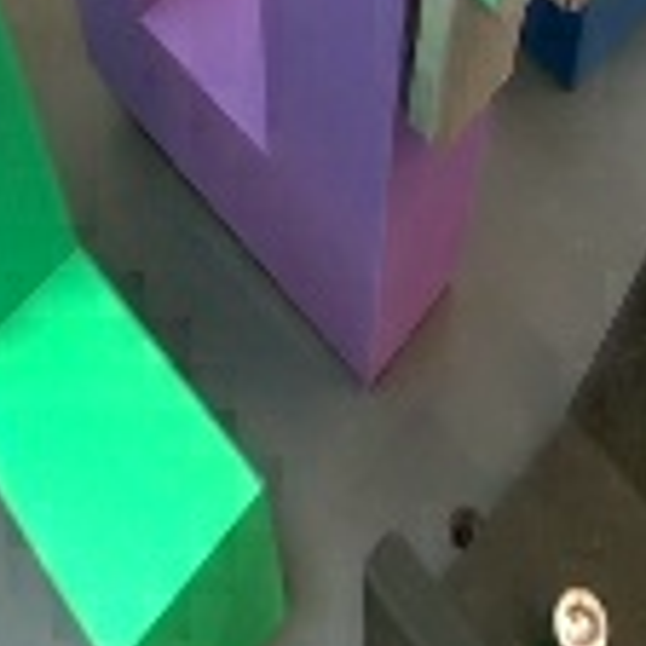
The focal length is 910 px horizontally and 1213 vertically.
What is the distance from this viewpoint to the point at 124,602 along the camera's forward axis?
0.451 feet

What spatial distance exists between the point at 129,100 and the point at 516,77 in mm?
101

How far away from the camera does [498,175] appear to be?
0.223 meters

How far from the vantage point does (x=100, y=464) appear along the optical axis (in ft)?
0.481

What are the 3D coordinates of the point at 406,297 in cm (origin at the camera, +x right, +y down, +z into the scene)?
(1.8, -0.5, 19.7)

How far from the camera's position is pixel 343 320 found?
197 millimetres

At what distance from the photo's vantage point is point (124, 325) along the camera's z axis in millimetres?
157

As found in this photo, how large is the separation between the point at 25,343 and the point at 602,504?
0.111 meters

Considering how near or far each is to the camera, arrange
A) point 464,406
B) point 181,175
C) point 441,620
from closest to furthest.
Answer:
1. point 441,620
2. point 464,406
3. point 181,175

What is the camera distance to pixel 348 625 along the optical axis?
181mm

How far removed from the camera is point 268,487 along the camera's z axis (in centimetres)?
19.3

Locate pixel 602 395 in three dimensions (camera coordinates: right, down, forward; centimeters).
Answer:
(5.6, 1.0, 18.3)

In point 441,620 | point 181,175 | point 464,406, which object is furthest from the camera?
point 181,175

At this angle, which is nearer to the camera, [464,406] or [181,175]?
[464,406]

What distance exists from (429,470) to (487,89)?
2.78 inches

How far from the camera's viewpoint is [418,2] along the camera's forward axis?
134 mm

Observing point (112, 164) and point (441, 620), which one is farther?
point (112, 164)

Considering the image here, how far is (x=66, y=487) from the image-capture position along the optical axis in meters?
0.145

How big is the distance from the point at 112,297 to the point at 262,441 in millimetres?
50

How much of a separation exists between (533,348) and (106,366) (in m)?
0.097

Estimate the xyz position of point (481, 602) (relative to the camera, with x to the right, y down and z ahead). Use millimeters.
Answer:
(30, 39, 174)

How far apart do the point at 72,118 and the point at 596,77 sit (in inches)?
5.48

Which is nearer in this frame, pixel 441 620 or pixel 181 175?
pixel 441 620
